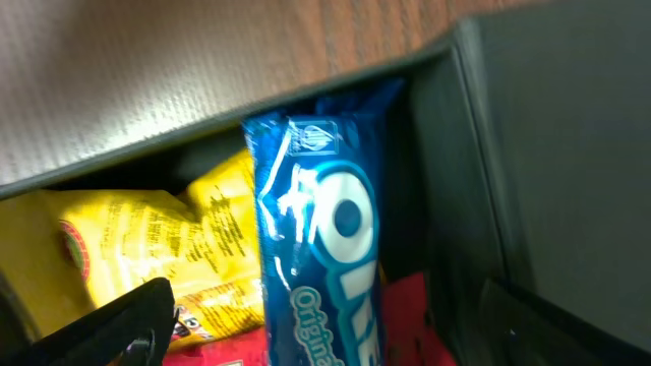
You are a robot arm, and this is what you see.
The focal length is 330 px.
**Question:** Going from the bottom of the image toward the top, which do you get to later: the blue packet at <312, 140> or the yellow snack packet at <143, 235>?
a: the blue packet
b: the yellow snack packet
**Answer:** a

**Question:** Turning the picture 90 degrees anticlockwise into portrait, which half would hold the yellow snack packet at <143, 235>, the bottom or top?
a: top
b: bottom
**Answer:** b

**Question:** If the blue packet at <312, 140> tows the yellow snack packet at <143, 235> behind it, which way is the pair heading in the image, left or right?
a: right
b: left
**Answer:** a

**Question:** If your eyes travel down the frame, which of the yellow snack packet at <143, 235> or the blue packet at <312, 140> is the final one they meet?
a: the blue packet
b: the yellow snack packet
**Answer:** b

